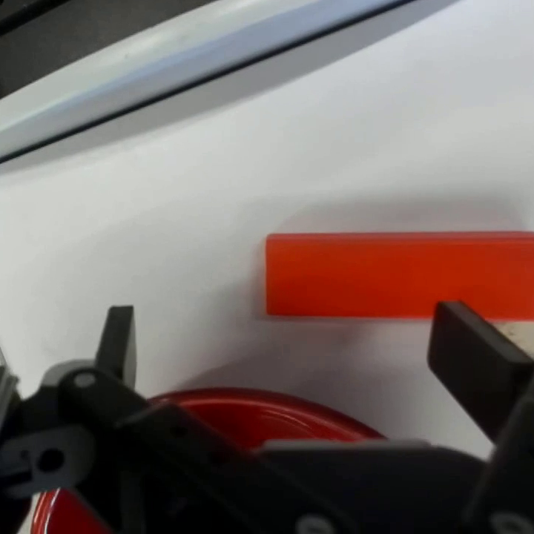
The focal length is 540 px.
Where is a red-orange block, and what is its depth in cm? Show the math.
Position in the image: (404, 277)
Opposite edges: (407, 232), (407, 318)
Apparent span = 318 − 232 = 86 px
Actual span ≈ 3.1 cm
Distance = focal length × actual span / apparent span = 540 × 3.1 / 86 = 19.5 cm
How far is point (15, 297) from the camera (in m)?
0.238
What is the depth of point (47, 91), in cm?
16.6
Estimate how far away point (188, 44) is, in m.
0.153
